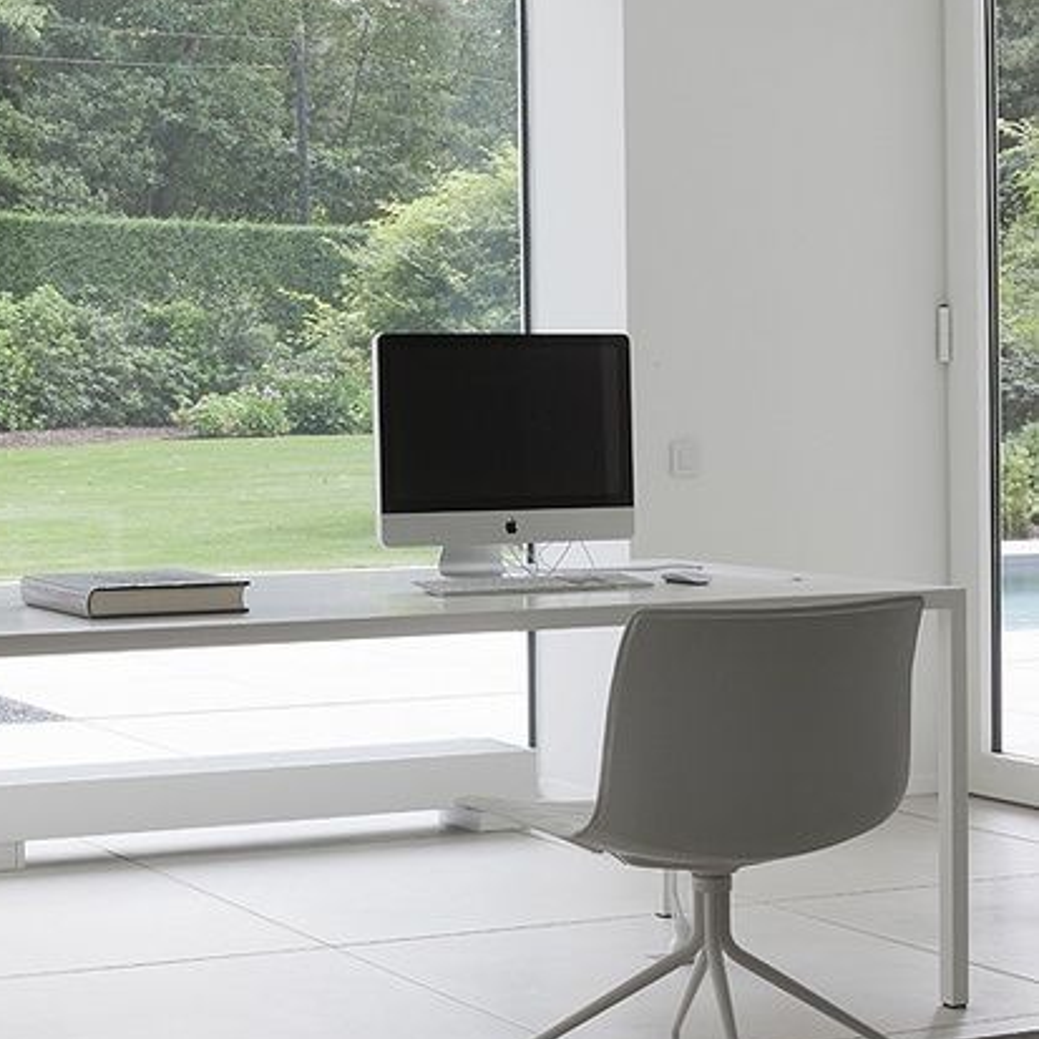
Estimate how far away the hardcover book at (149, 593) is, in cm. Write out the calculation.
Endpoints: (22, 600), (248, 593)
Actual size: about 36.4 cm
Apparent size = sqrt((248 - 22)^2 + (600 - 593)^2) = 226 px
Focal length: about 2660 px
Depth = focal length * actual size / apparent size = 2660 * 36.4 / 226 = 428.4 cm
